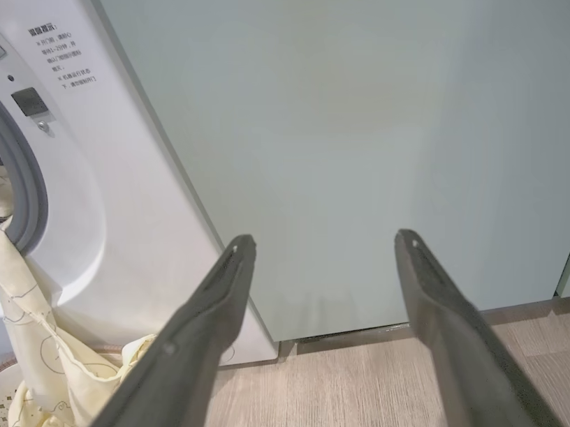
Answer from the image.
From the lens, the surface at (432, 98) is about 27.6cm away.
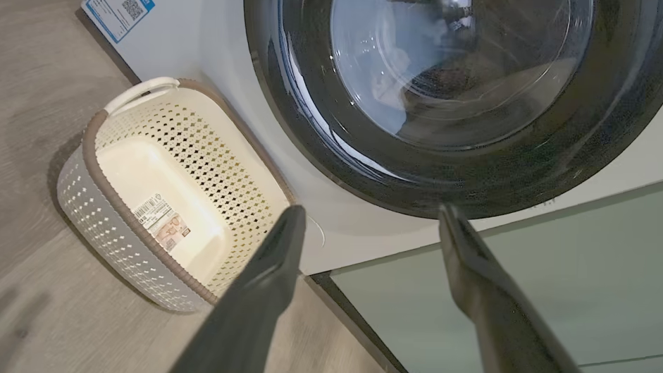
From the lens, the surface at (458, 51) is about 40.3cm away.
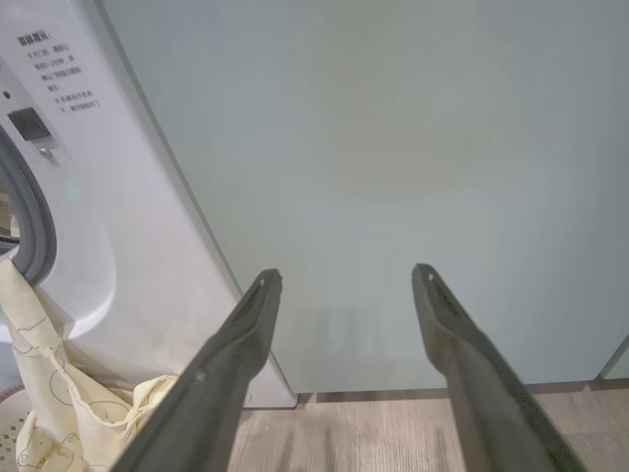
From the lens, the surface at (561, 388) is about 45.8cm away.
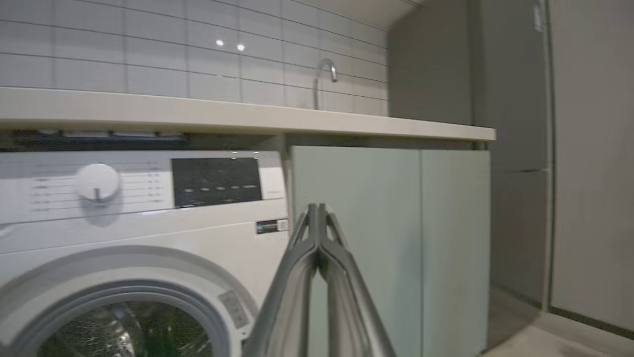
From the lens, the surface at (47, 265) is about 31.2cm away.
